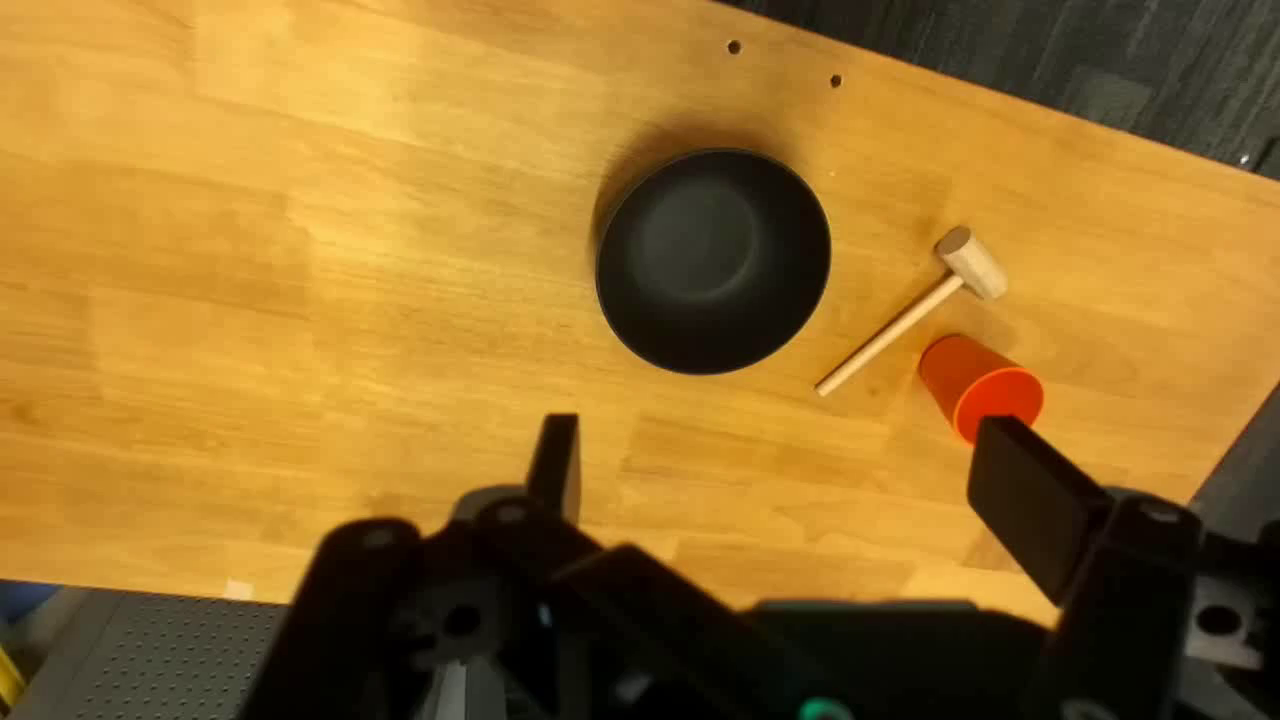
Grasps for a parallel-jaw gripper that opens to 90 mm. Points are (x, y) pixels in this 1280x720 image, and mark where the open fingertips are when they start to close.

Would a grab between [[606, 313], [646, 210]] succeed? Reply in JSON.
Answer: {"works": false, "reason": "too_narrow"}

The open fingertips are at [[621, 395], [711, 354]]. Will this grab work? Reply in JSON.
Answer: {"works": false, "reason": "finger_hits_object"}

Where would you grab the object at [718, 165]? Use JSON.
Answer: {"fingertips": [[601, 326], [673, 282]]}

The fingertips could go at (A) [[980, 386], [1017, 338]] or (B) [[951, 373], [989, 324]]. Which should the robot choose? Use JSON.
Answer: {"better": "A", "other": "finger_hits_object"}

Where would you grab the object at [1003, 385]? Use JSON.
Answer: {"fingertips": [[1011, 332], [1013, 412]]}

